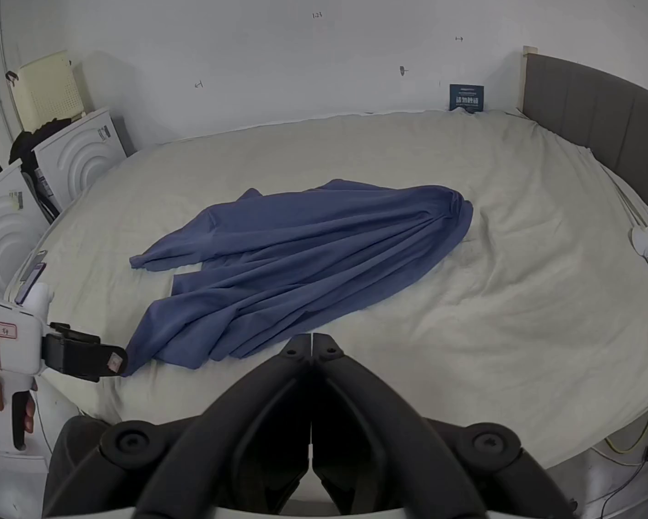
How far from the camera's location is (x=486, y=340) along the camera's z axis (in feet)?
0.893

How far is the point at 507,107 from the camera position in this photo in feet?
2.964

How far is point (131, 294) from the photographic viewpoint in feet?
1.283

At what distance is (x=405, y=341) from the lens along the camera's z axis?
0.293 metres

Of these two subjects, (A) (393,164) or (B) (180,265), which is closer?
(B) (180,265)

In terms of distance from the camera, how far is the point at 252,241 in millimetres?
406

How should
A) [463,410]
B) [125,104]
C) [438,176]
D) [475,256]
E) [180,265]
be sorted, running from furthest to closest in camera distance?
1. [125,104]
2. [438,176]
3. [180,265]
4. [475,256]
5. [463,410]

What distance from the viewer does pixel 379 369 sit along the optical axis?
0.905 feet

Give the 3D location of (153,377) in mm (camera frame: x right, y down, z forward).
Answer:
(-230, 170, 289)

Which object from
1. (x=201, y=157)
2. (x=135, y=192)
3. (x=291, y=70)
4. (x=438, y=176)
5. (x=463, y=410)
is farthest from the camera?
(x=291, y=70)

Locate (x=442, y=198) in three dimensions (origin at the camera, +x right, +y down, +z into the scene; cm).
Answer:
(19.5, -9.5, 39.1)

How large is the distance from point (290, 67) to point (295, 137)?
445mm

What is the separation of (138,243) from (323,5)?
1116 millimetres

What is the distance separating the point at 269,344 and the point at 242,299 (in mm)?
72

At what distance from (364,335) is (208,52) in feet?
4.383

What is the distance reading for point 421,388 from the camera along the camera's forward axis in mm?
253

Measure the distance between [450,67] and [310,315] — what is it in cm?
118.4

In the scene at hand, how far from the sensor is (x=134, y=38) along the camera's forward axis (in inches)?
30.42

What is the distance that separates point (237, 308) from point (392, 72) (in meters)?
1.121

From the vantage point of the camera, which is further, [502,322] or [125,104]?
[125,104]

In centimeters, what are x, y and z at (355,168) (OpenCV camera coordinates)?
(7.6, -21.3, 59.0)

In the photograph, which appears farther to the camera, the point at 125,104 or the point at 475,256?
the point at 125,104

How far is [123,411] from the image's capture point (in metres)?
0.252
